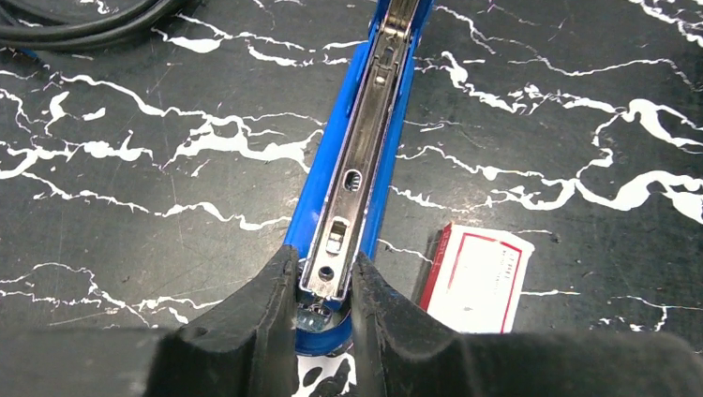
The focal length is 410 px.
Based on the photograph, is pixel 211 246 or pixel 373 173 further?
pixel 211 246

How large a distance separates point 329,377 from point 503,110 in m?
0.156

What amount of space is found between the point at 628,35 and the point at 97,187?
0.957 ft

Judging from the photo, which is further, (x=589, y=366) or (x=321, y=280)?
(x=321, y=280)

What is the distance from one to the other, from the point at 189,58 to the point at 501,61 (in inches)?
6.57

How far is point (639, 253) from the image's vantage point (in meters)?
0.195

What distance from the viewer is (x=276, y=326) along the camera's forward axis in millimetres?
78

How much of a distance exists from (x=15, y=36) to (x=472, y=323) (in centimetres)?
24.2

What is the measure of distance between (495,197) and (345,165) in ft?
0.284

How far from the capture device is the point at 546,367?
3.2 cm

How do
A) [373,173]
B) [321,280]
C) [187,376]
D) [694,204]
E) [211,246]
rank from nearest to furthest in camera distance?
[187,376] → [321,280] → [373,173] → [211,246] → [694,204]

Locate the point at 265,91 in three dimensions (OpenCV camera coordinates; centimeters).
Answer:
(-4.4, -5.5, 20.9)

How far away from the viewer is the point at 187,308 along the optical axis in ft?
0.572

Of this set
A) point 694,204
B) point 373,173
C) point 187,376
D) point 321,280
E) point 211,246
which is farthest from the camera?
point 694,204

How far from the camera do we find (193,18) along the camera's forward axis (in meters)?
0.220

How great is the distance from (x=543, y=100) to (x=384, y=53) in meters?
0.095

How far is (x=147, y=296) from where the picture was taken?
0.573ft

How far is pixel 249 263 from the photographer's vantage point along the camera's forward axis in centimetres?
18.2

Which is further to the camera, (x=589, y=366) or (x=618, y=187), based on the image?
(x=618, y=187)

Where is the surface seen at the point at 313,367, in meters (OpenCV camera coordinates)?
(-0.016, 0.072, 0.170)

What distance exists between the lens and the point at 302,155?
19.9cm

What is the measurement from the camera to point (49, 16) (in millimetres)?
209

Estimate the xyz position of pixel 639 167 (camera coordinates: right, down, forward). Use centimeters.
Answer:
(14.4, -1.6, 20.8)
